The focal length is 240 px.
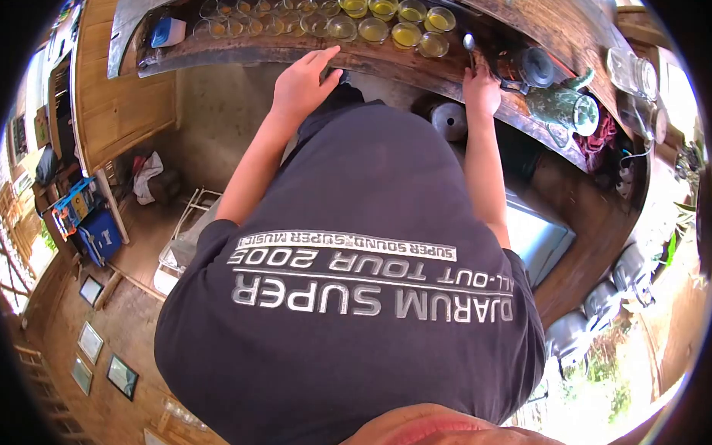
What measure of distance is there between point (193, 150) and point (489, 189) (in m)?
2.149

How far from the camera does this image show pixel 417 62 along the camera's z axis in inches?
18.29

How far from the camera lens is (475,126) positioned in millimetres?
424

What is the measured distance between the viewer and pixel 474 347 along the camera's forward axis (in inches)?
6.61

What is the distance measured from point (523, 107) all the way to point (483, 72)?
206 millimetres

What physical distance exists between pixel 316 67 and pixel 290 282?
35.0 centimetres

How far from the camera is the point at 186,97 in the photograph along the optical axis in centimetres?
127.1

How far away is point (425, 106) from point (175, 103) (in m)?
2.092

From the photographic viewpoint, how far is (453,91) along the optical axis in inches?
19.33

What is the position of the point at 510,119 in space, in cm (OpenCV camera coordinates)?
(43.3, -28.8, 51.1)

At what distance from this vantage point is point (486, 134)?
0.418 m

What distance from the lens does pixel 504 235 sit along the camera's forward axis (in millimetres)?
387

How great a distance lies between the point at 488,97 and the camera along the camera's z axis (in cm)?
40.2

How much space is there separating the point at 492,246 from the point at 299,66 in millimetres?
396

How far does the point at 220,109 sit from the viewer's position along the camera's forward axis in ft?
4.538

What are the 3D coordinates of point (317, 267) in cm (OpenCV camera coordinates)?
(-3.0, 3.5, 18.1)

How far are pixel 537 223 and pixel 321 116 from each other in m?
0.864

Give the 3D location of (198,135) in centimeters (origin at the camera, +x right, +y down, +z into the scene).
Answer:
(-129.1, -71.5, 153.3)
